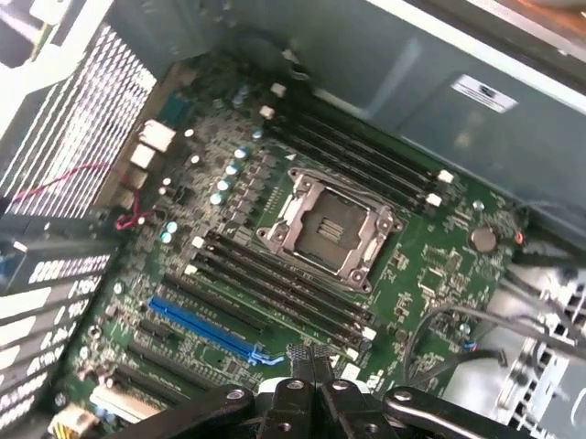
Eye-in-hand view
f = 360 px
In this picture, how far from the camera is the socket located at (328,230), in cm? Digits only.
29.2

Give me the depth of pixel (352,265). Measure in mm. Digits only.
287

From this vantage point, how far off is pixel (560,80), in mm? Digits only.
147

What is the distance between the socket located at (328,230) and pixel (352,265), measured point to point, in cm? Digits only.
3.5

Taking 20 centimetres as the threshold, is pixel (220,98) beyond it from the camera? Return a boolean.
true

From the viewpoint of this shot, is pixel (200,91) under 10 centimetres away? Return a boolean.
false

